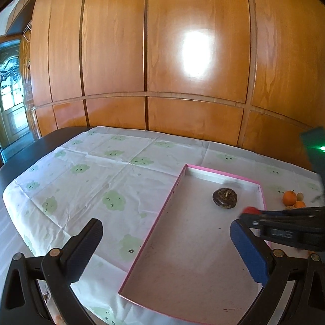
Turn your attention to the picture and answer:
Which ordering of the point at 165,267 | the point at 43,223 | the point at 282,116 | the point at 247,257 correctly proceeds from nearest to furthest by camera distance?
the point at 247,257 → the point at 165,267 → the point at 43,223 → the point at 282,116

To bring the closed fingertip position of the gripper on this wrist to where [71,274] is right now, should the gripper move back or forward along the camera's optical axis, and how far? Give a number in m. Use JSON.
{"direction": "back", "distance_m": 0.076}

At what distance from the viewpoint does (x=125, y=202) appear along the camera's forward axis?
0.295 metres

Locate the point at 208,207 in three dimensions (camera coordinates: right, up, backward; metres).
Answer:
(0.088, -0.086, -0.277)

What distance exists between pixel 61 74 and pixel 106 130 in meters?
0.524

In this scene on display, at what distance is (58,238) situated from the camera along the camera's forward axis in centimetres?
20.6

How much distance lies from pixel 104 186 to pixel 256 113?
0.525m

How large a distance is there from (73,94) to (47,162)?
0.473 m

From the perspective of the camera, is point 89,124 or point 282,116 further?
point 89,124

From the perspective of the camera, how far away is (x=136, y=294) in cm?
14.2

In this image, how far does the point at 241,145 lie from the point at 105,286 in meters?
0.585

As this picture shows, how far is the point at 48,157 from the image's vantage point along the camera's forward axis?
475mm

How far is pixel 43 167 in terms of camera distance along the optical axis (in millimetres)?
417

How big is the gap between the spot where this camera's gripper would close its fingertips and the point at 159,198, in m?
0.178

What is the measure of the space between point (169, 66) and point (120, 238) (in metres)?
0.544

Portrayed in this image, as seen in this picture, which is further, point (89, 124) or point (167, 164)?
point (89, 124)

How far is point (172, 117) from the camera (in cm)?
57.7

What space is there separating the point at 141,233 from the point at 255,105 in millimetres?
512

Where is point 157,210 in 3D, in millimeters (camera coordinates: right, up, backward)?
(-9, -90, -275)

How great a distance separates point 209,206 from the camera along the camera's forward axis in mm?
278

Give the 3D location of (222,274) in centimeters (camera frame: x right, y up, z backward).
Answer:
(8.5, -15.9, -16.3)

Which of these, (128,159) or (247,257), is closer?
(247,257)

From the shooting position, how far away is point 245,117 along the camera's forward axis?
0.470 meters

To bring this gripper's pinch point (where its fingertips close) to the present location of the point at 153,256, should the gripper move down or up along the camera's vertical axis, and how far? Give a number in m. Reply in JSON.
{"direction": "down", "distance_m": 0.092}

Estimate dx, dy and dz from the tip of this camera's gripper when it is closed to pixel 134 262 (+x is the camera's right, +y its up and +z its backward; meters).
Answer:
(-0.038, -0.079, -0.033)

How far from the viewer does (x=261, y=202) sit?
0.258m

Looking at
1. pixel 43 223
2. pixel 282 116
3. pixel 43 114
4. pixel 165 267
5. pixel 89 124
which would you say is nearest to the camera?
pixel 165 267
